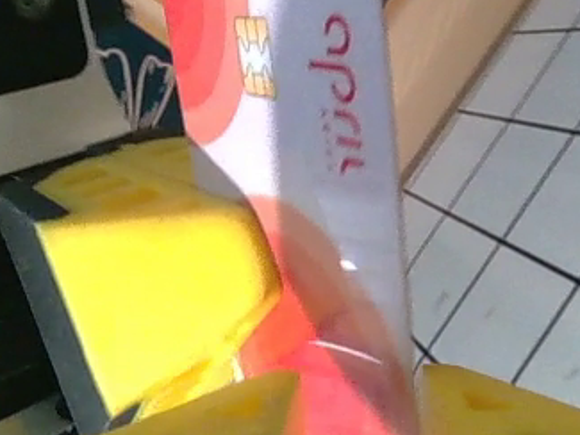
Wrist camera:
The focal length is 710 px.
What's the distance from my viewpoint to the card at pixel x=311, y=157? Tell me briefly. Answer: Roughly 0.092 m from the viewpoint.
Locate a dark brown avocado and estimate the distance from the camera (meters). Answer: There isn't a dark brown avocado in this view.
